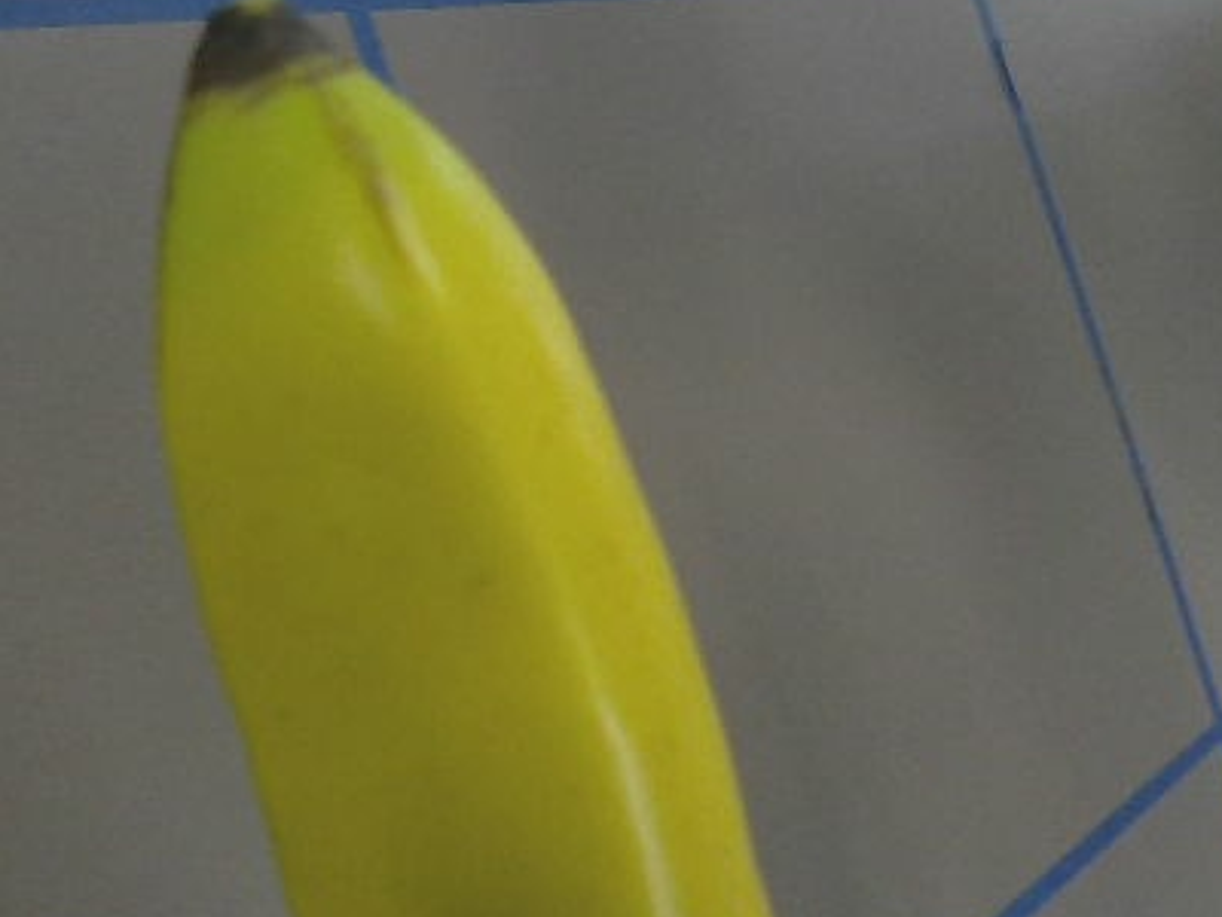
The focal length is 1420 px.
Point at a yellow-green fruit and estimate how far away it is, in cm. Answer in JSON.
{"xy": [450, 631], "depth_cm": 10.5}
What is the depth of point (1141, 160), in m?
0.693
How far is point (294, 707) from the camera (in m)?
0.109
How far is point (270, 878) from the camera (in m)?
0.368
